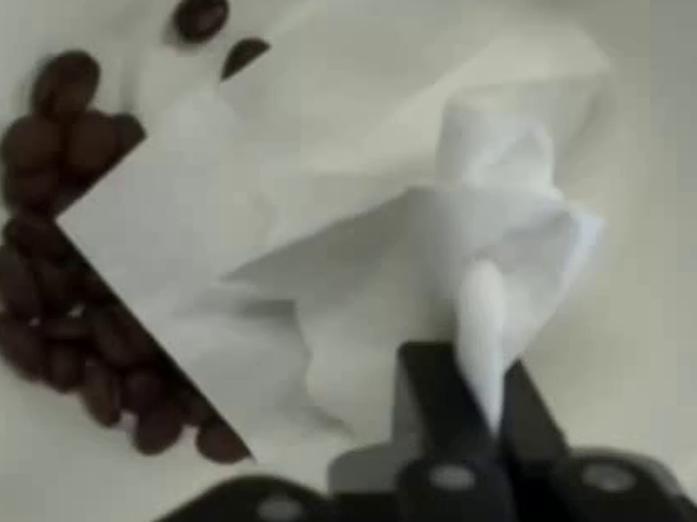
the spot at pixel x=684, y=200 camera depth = 20.5 cm
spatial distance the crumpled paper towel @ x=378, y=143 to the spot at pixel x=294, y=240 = 2.0 cm
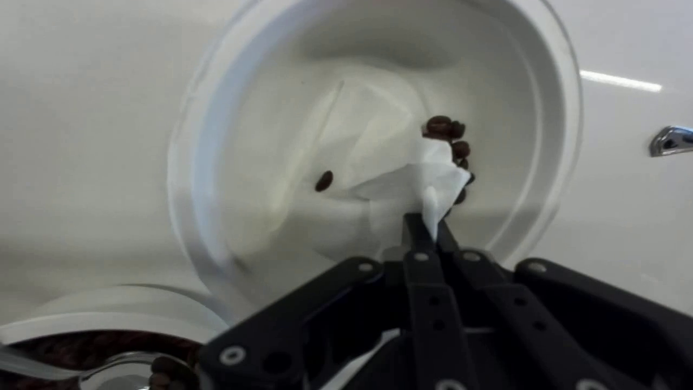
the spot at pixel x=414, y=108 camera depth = 19.0 cm
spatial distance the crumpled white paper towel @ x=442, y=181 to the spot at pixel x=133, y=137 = 12.7 cm
